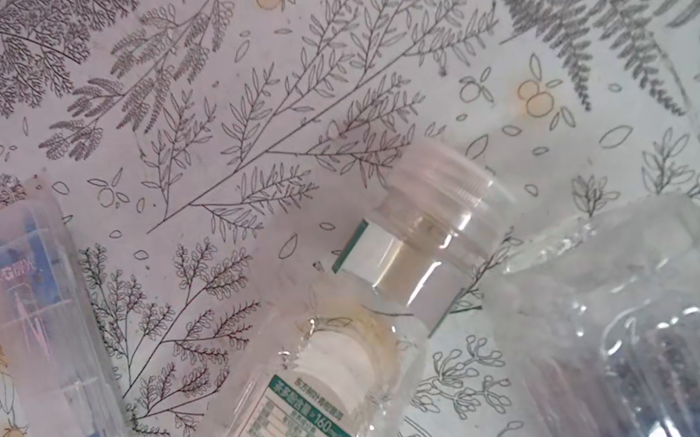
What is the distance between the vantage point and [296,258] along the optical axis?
204 mm

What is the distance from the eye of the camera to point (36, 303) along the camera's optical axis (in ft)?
0.678

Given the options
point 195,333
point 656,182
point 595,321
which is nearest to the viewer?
point 595,321

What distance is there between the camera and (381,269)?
0.159 meters

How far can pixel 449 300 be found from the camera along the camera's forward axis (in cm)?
16.2

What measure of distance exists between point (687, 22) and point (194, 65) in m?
0.177

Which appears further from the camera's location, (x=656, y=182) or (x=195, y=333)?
(x=195, y=333)

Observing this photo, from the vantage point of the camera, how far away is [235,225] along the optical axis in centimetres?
20.8

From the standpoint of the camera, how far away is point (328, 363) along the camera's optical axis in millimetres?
145

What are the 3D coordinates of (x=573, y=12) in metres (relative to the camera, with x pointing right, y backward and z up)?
(0.075, -0.187, 0.064)

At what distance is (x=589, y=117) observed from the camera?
0.186 meters

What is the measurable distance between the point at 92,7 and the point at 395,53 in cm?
13.3

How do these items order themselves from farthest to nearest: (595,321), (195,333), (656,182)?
(195,333), (656,182), (595,321)

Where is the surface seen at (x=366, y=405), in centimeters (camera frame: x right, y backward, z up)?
(0.4, -14.3, -5.2)

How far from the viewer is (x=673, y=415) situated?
0.127 metres

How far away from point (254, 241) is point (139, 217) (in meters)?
0.055

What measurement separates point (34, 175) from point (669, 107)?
10.15 inches

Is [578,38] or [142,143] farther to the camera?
[142,143]

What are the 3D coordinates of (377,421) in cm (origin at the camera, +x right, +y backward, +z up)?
(0.8, -14.4, -5.7)

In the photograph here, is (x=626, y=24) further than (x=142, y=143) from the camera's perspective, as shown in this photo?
No

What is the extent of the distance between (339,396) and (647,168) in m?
0.129

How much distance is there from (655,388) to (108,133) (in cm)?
21.9

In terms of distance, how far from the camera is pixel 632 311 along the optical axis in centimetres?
13.0
